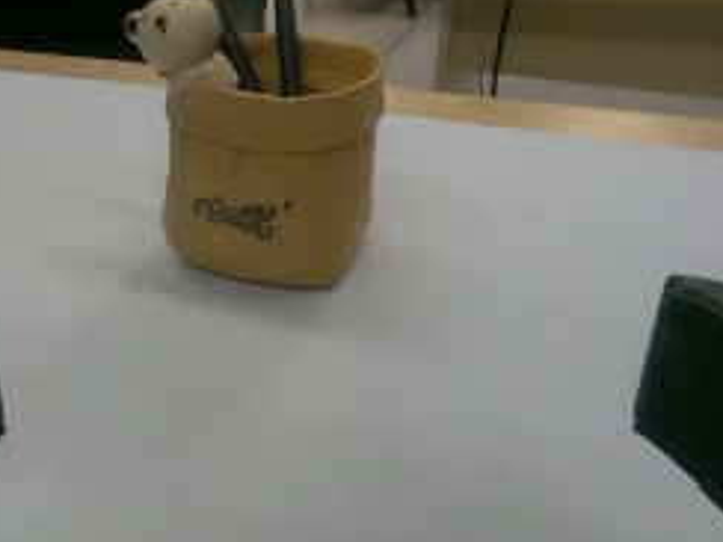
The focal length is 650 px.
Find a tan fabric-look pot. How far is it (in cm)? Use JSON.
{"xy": [271, 152], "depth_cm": 21.4}
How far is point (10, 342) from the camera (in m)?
0.233
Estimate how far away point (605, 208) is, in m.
0.292
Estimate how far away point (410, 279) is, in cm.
25.4
